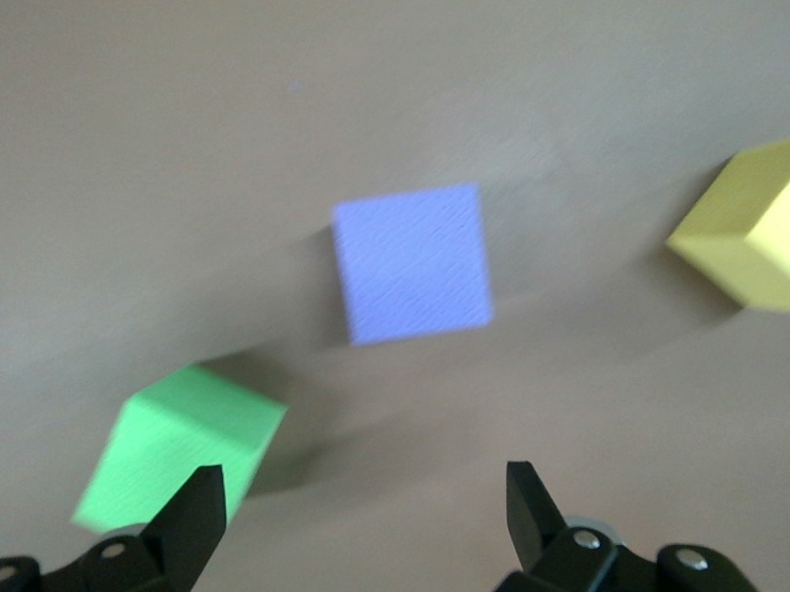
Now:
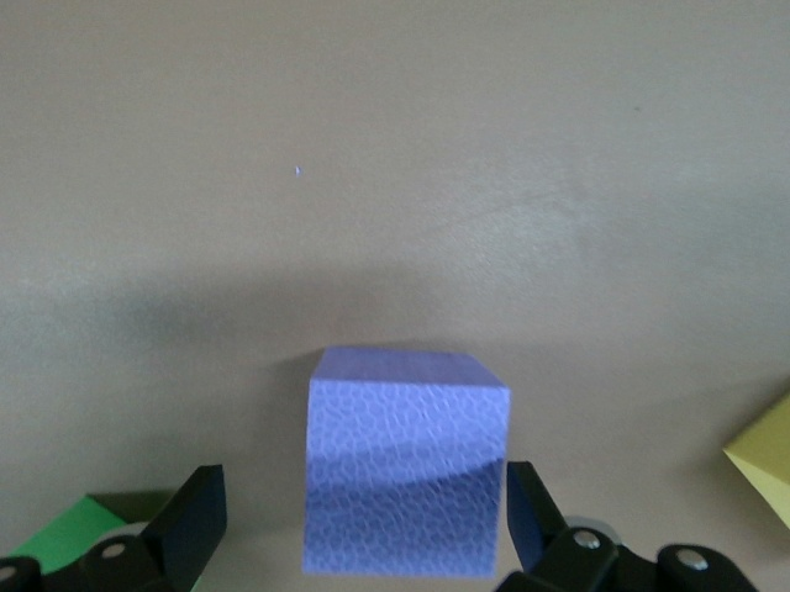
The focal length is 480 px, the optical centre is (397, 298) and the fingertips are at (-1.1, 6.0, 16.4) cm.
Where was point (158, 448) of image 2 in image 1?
[234, 321]
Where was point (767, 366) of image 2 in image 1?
[691, 165]
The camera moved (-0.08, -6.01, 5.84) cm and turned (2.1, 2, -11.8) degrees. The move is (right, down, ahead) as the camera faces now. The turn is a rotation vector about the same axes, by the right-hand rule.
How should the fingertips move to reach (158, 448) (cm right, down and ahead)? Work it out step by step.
In image 1: (234, 321)
Lens distortion: small
With the camera's turn undone = (234, 321) rotated by (-2.1, -2, 11.8) degrees = (212, 303)
Parallax in y = 303 - 448 = -145 px
Pixels from centre = 303 - 298 = 5 px
Depth = (focal length * move down - pixels from centre * move ahead) / parallax = (480 * (-6.01) - 5 * 5.84) / (-145) = (-2884.8 - 29.2) / (-145) = -2914 / (-145) = 20.1 cm
Right of the camera: about -10.1 cm
Down from the camera: about 6.4 cm
Offset = (right, down, depth) - fingertips = (-10.1, 6.4, 20.1) - (-1.1, 6.0, 16.4) = (-9.0, 0.4, 3.7) cm
Is that point where the fingertips would close? no
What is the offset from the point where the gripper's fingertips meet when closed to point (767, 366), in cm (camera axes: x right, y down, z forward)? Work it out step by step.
In image 1: (691, 165)
Lens distortion: small
With the camera's turn undone = (691, 165) rotated by (-2.1, -2, 11.8) degrees = (685, 245)
Parallax in y = 245 - 366 = -121 px
Pixels from centre = 245 - 298 = -53 px
Depth = (focal length * move down - pixels from centre * move ahead) / parallax = (480 * (-6.01) - (-53) * 5.84) / (-121) = (-2884.8 - (-309.52)) / (-121) = -2575.28 / (-121) = 21.3 cm
Right of the camera: about 16.7 cm
Down from the camera: about 3.1 cm
Offset = (right, down, depth) - fingertips = (16.7, 3.1, 21.3) - (-1.1, 6.0, 16.4) = (17.8, -2.9, 4.9) cm
Is that point where the fingertips would close? no
